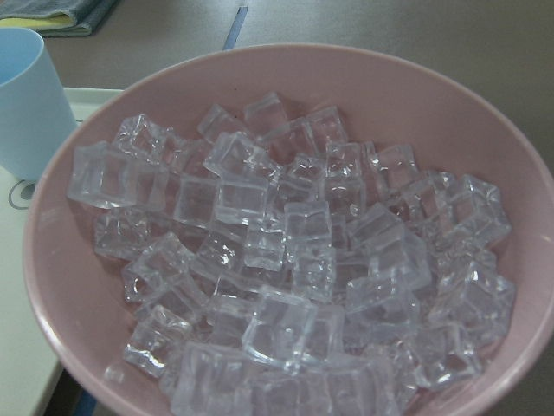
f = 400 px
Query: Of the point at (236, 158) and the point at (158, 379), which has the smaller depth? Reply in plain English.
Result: Of the two, the point at (236, 158) and the point at (158, 379), the one nearest the camera is the point at (158, 379).
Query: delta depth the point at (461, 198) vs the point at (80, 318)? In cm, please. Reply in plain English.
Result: Along the optical axis, the point at (461, 198) is offset behind the point at (80, 318) by 3.9 cm.
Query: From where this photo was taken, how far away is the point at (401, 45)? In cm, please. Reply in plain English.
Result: The point at (401, 45) lies at roughly 38.5 cm from the camera.
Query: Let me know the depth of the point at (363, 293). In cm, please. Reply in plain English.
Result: The point at (363, 293) appears at a camera distance of 18.1 cm.
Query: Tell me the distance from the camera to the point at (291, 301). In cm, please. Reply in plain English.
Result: Along the camera's viewing axis, the point at (291, 301) is 17.7 cm out.
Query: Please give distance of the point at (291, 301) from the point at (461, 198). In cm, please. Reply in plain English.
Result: The point at (291, 301) and the point at (461, 198) sit about 9.6 cm from each other.
